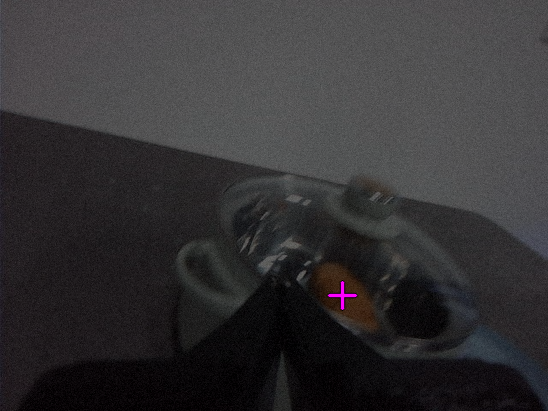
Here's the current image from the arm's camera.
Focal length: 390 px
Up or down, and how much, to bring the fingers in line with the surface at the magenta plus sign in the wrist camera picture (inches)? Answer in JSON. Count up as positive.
{"up_in": -4.5}
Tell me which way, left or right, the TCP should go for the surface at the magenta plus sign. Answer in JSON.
{"result": "right"}
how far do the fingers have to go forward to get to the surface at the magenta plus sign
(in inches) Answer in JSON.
{"result_in": 6.7}
